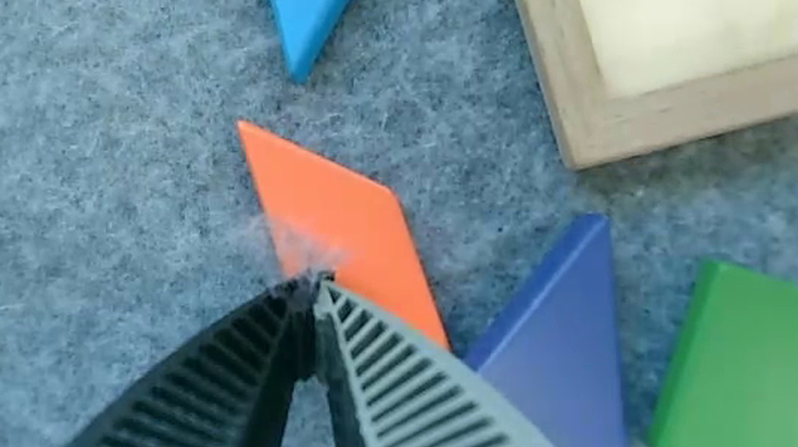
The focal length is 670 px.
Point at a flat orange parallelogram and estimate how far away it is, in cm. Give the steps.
Location: (342, 218)
Endpoints: (328, 263), (372, 180)
Apparent size = √((372 − 328)² + (263 − 180)²) = 94 px
True size ≈ 1.8 cm
Distance = focal length × true size ÷ apparent size = 670 × 1.8 ÷ 94 = 12.8 cm
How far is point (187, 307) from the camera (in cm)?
14.1
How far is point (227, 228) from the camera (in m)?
0.141
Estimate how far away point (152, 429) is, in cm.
8.7
